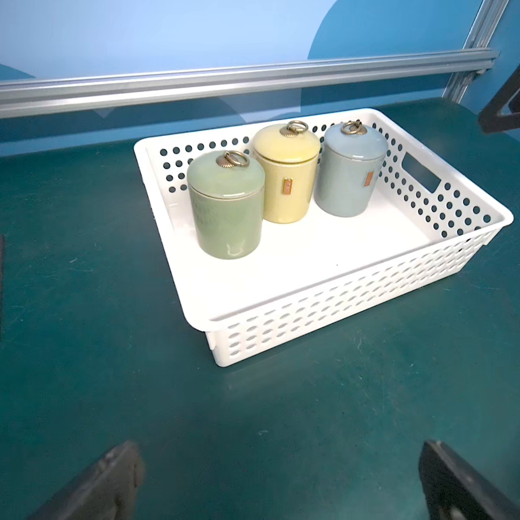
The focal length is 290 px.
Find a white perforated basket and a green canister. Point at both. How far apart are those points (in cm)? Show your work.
White perforated basket: at (328, 266), depth ≈ 33.6 cm
Green canister: at (224, 174), depth ≈ 27.9 cm
Difference across the image ≈ 13.5 cm
Depth difference = 33.6 − 27.9 = 5.7 cm
Distance = √(difference across the image² + depth difference²) = √(13.5² + 5.7²) = 14.7 cm
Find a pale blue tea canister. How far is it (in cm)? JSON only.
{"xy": [354, 145], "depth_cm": 34.1}
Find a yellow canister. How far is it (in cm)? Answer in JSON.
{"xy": [285, 145], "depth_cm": 31.8}
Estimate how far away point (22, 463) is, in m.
0.206
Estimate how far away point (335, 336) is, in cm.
28.6
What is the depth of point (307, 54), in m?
0.517
